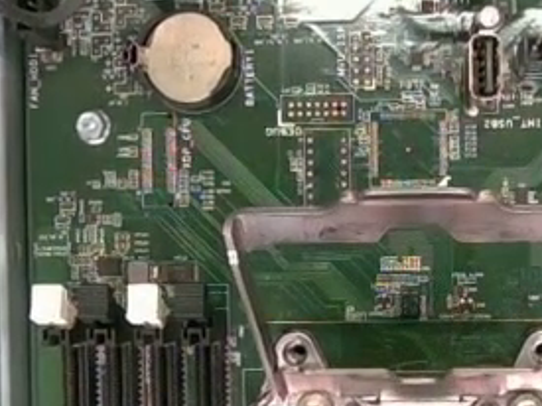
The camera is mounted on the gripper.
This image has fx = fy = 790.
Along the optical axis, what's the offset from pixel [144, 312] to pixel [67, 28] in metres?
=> 0.027 m
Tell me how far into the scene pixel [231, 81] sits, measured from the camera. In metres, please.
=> 0.180 m
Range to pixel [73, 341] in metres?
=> 0.178 m
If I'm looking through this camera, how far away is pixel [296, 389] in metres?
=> 0.171 m
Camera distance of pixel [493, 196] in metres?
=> 0.170 m
